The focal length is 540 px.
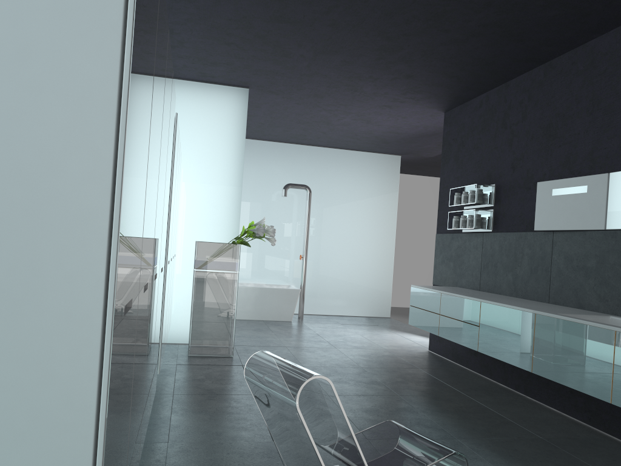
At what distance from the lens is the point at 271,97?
27.3 ft

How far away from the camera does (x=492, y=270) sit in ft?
22.5

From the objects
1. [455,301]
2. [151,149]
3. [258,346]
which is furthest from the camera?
[258,346]

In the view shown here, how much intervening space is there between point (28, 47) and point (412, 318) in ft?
21.8

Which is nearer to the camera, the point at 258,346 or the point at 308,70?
the point at 308,70

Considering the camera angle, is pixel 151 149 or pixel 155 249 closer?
pixel 151 149

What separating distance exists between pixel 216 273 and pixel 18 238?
18.9 feet

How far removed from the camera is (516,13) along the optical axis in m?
4.93

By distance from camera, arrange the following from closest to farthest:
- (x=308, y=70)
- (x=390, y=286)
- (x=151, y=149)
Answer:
1. (x=151, y=149)
2. (x=308, y=70)
3. (x=390, y=286)

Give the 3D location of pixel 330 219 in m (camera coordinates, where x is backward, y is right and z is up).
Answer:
(-12.13, 0.44, 0.57)

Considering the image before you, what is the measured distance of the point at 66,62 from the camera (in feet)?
4.37

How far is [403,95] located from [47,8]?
692 cm

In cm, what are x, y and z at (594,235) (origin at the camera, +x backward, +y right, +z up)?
(-518, 274, 9)

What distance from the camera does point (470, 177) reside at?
7.62 metres

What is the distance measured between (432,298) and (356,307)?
549cm

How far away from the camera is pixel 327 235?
1213 cm

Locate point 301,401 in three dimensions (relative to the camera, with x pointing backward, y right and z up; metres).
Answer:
(-3.26, -0.06, -0.95)

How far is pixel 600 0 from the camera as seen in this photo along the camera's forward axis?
15.1ft

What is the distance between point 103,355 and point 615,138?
16.8 feet

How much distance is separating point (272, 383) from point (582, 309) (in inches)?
147

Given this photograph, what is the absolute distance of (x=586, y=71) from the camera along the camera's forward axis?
547 centimetres

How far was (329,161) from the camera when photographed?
12.1m

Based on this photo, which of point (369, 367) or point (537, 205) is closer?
point (537, 205)
